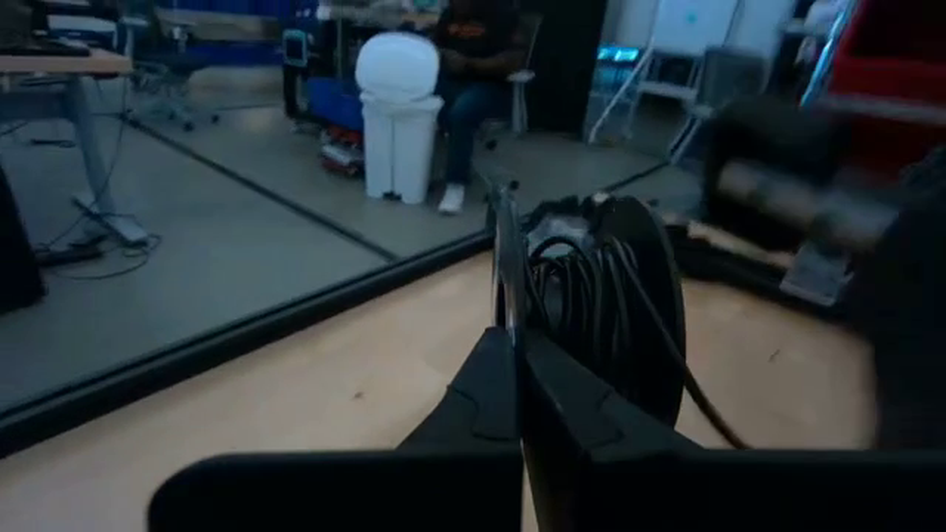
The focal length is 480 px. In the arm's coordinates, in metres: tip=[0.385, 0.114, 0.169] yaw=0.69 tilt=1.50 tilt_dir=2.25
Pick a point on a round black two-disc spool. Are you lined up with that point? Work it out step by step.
Round black two-disc spool: pixel (631, 223)
Where the gripper would land, going straight down: (520, 353)
Offset right in the image ~ 0.036 m
Offset up in the image ~ 0.052 m
Image right, in the arm's axes = (cos(yaw), sin(yaw)) = (cos(0.69), sin(0.69)) = (0.771, 0.637)
Image up, in the arm's axes = (-sin(yaw), cos(yaw)) = (-0.637, 0.771)
Move = offset right * image right + offset up * image up = 0.036 * (0.771, 0.637) + 0.052 * (-0.637, 0.771) = (-0.005, 0.063) m
New position = tip + move = (0.385, 0.114) + (-0.005, 0.063) = (0.380, 0.177) m
Length of the move = sqrt((-0.005)**2 + 0.063**2) = 0.063 m
Lined up (within 0.02 m)? 0.063 >= 0.02, so no
